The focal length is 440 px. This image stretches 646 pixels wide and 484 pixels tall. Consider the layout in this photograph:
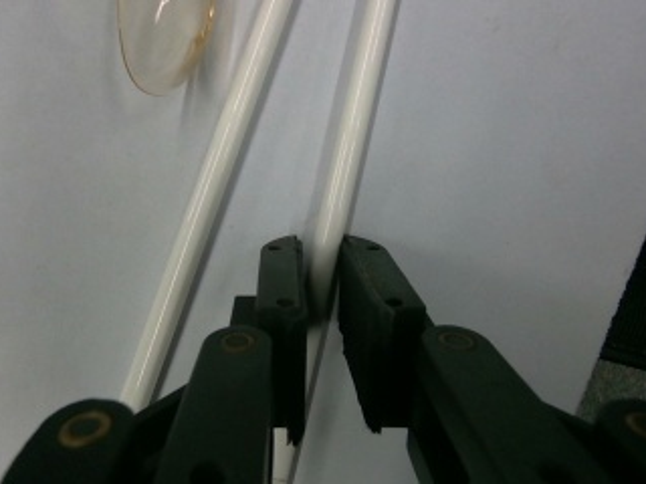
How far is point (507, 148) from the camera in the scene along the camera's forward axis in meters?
0.10

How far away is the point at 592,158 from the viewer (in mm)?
103

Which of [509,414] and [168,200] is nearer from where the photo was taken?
[509,414]

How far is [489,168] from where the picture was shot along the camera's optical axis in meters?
0.10

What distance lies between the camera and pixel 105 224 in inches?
4.21

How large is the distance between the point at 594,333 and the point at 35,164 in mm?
144

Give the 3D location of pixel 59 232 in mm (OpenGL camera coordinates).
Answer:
(-68, 2, -107)

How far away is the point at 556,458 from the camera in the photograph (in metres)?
0.05

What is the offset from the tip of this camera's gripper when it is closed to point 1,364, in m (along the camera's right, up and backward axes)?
(-0.090, -0.027, -0.001)

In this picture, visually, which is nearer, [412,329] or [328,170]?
[412,329]

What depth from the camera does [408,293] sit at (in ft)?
0.24

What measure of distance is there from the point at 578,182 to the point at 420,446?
0.236 ft

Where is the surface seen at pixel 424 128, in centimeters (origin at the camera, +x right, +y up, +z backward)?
(2.3, 2.6, -10.2)

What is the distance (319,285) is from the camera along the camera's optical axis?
9.6cm

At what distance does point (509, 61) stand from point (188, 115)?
7.3cm

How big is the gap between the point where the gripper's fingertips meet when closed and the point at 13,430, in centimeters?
10.1

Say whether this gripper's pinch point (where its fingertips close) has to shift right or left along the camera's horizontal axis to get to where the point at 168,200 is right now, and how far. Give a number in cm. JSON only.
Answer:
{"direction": "left", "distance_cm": 3.8}

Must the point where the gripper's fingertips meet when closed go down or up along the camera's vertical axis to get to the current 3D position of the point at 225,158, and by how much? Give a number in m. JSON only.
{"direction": "up", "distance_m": 0.028}

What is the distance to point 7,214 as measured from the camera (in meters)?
0.11

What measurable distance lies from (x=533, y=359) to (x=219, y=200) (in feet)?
0.28

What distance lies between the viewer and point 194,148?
0.10 m

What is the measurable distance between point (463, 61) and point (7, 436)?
157 mm

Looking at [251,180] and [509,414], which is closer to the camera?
[509,414]

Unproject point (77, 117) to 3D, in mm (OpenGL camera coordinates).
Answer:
(-60, 31, -102)
